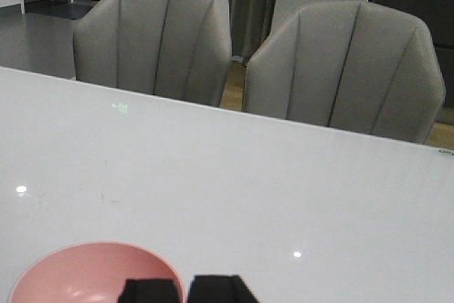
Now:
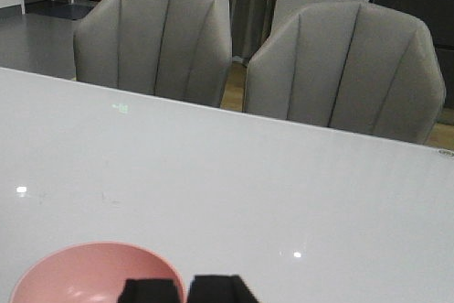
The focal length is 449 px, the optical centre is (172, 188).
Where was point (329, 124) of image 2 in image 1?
[328, 123]
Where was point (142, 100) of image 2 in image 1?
[142, 99]
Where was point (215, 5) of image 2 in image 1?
[214, 5]
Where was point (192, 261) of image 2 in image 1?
[191, 260]
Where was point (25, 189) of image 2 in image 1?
[24, 188]
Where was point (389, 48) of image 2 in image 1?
[389, 47]
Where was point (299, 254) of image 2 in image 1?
[298, 254]
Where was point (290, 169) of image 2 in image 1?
[290, 169]
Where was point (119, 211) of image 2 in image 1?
[118, 210]
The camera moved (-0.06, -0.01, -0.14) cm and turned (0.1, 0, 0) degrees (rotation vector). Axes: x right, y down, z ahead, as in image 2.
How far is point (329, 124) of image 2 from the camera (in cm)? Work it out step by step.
In image 1: (328, 123)
Lens distortion: small
With the camera's turn undone = (328, 123) rotated by (-0.1, 0, 0) degrees = (328, 124)
Shift in x = 328 - 329 = -1 px, too small to triangulate
Depth ≈ 125.9 cm
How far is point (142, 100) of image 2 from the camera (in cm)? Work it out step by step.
In image 1: (142, 99)
Lens distortion: small
With the camera's turn undone = (142, 99) rotated by (-0.1, 0, 0) degrees = (142, 100)
Shift in x = 142 - 142 = 0 px, too small to triangulate
Depth ≈ 90.2 cm
